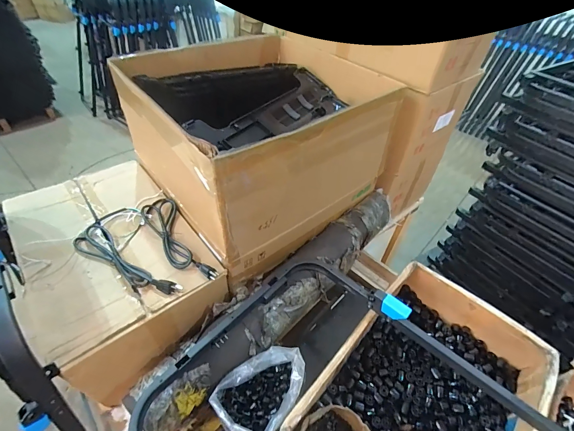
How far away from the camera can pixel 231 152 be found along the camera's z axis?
0.49 meters

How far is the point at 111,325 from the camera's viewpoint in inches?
22.50

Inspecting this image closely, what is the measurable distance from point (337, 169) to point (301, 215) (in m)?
0.15

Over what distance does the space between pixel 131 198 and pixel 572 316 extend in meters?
1.77

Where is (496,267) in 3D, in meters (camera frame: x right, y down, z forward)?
(1.059, 0.261, 1.519)

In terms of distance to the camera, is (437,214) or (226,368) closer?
(226,368)

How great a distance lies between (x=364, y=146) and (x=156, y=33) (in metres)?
2.34

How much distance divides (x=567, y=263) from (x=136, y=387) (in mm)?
1488

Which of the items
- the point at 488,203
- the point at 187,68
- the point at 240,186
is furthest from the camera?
the point at 488,203

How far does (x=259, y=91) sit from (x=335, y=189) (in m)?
0.35

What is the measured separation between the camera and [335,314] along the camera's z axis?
3.171 ft

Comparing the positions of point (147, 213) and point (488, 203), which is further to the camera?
point (488, 203)

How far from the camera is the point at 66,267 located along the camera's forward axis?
65.6 cm

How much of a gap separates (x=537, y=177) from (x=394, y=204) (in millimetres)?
595

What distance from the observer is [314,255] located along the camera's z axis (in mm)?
777

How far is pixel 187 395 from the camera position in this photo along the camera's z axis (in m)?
0.56

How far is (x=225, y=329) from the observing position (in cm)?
60.0

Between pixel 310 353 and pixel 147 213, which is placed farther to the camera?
pixel 310 353

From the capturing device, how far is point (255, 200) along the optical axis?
0.59 meters

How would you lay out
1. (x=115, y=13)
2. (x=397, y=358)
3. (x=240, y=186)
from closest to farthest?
1. (x=240, y=186)
2. (x=397, y=358)
3. (x=115, y=13)

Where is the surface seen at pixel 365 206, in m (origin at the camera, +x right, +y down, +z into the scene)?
(0.237, -0.029, 0.909)

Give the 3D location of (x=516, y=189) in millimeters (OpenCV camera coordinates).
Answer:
(937, -107, 1224)

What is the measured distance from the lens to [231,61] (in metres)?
0.96
